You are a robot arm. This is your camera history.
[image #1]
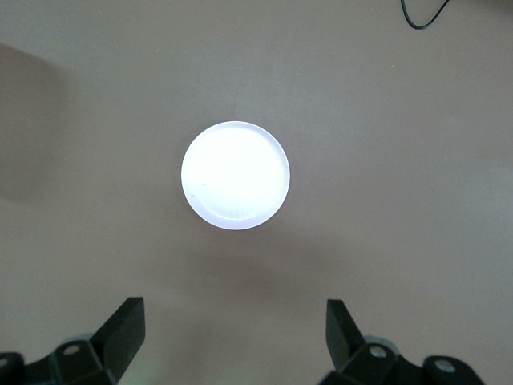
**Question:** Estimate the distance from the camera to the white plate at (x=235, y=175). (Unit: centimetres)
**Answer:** 54.4 cm.

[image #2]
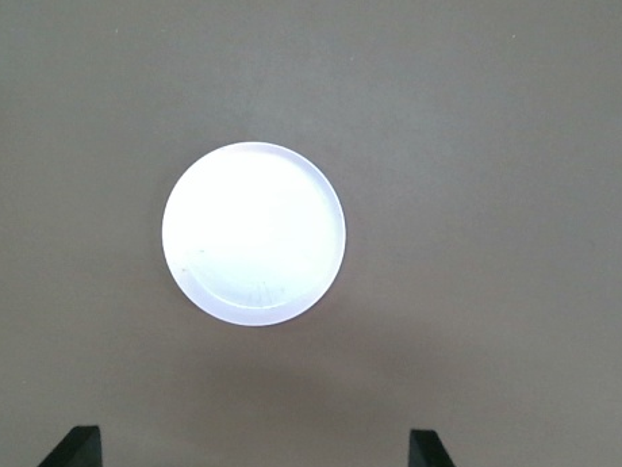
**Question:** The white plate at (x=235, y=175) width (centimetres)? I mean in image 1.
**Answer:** 19.0 cm.

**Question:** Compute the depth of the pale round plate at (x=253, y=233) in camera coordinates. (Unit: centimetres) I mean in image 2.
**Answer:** 54.3 cm.

